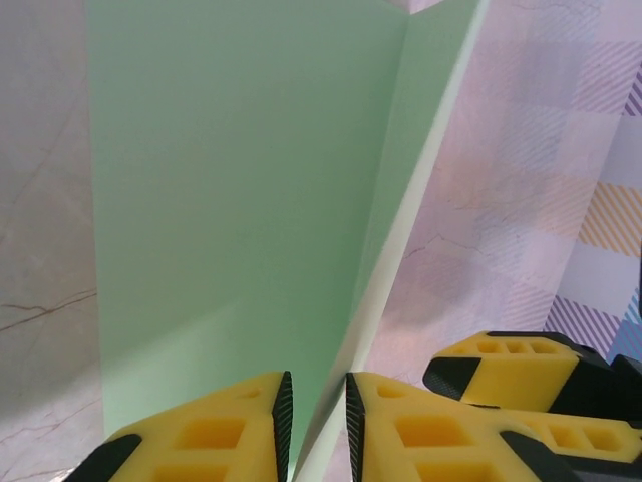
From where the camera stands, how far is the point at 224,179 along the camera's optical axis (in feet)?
0.326

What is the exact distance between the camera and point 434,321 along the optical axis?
0.237m

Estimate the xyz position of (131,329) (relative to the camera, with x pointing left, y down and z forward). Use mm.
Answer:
(44, 21, 94)

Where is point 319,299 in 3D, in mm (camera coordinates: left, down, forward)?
(-2, 21, 145)

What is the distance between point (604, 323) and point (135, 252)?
666 millimetres

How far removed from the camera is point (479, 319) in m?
0.305

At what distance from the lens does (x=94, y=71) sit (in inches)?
2.83

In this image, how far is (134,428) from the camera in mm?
64

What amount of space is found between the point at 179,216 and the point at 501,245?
0.251 m

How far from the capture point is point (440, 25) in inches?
5.35

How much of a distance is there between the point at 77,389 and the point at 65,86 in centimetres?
6.5

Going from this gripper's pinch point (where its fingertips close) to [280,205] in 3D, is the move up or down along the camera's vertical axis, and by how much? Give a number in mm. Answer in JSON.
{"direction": "up", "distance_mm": 46}

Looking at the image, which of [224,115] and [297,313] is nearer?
[224,115]

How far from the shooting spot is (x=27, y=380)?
81 mm

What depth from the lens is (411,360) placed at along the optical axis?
23.1cm

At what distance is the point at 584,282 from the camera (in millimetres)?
570

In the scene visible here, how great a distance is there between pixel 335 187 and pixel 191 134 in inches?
2.17

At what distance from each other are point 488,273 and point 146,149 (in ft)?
0.848

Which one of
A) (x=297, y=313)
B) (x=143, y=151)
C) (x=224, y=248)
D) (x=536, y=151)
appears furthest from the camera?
(x=536, y=151)

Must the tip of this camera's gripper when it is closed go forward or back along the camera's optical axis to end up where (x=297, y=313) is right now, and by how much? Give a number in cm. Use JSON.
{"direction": "forward", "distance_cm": 4.6}

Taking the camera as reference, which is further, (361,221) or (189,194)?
(361,221)

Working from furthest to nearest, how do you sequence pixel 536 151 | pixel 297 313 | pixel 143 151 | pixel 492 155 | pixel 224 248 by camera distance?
pixel 536 151
pixel 492 155
pixel 297 313
pixel 224 248
pixel 143 151

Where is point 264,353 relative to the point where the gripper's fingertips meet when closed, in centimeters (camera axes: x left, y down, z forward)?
(1.8, 0.2, 4.0)

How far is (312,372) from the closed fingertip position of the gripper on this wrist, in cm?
6.7

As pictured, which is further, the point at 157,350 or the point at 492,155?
the point at 492,155

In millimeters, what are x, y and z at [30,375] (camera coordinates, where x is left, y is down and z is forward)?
(59, 28, 81)
